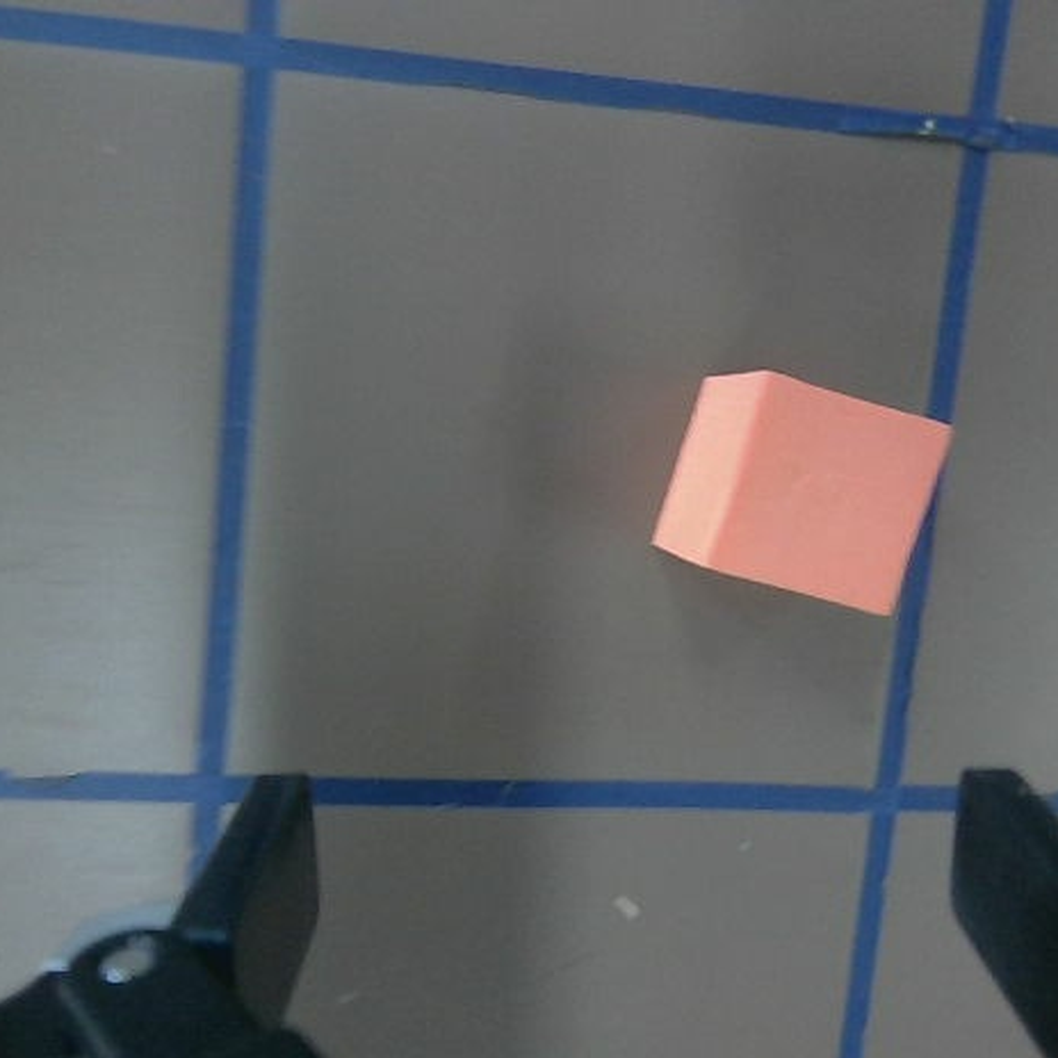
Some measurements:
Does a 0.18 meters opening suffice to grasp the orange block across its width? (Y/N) Y
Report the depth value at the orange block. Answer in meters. 0.312 meters
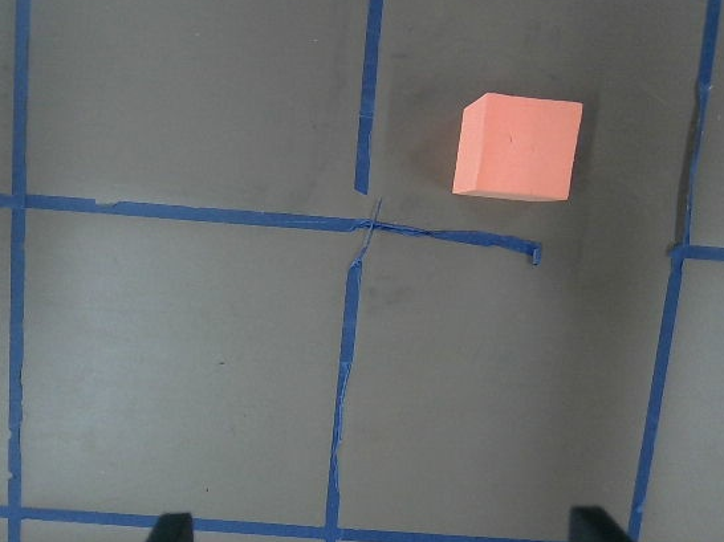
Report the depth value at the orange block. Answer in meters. 0.380 meters
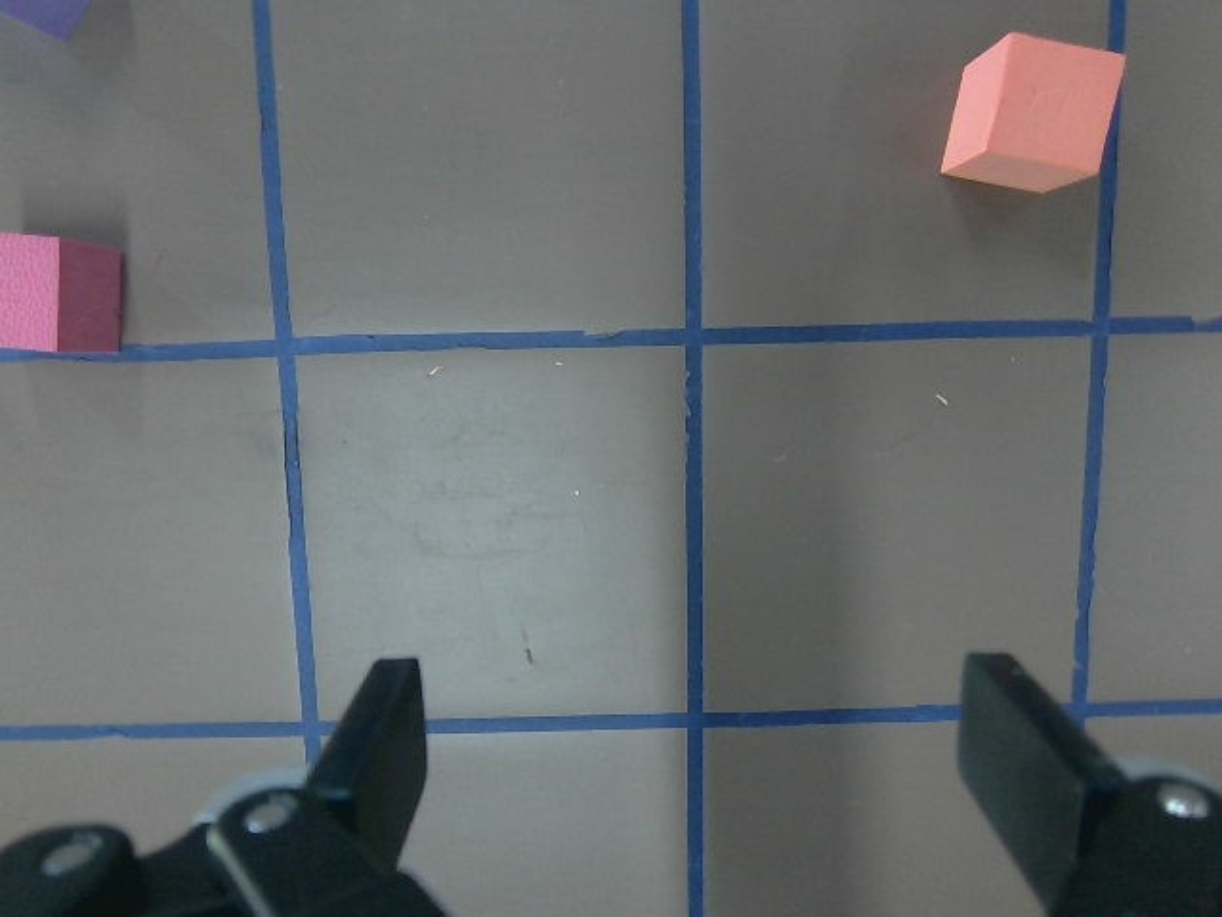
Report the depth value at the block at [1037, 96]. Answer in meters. 0.450 meters
